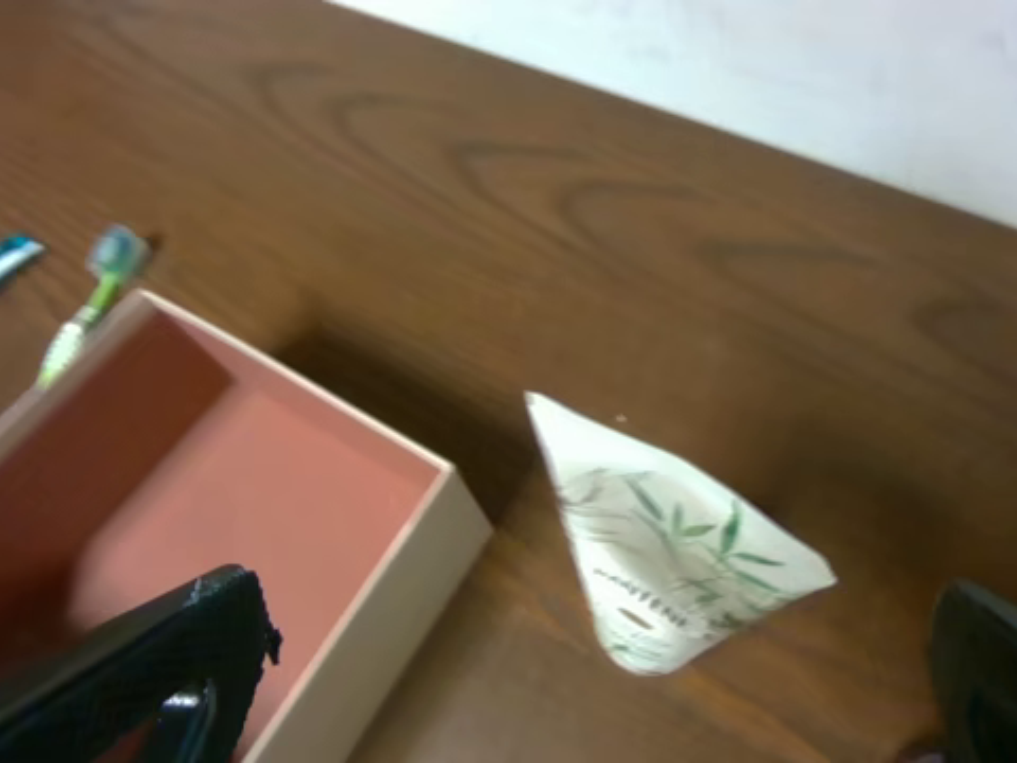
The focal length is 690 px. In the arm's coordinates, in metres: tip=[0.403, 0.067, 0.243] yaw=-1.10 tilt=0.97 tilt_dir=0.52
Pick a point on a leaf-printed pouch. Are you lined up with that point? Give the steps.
Leaf-printed pouch: at (689, 564)
Where the gripper would land if lowered straight down: (627, 739)
Gap right in the image ≈ 0.020 m
Gap up in the image ≈ 0.029 m
Image right, in the arm's axes = (cos(yaw), sin(yaw)) = (cos(-1.10), sin(-1.10)) = (0.454, -0.891)
Image up, in the arm's axes = (-sin(yaw), cos(yaw)) = (0.891, 0.454)
Move = gap right × image right + gap up × image up = 0.020 × (0.454, -0.891) + 0.029 × (0.891, 0.454) = (0.035, -0.005) m
New position = tip + move = (0.403, 0.067) + (0.035, -0.005) = (0.438, 0.062) m
Length of the move = √(0.035² + (-0.005)²) = 0.035 m
Lined up (within 0.02 m)? 0.035 ≥ 0.02, so no
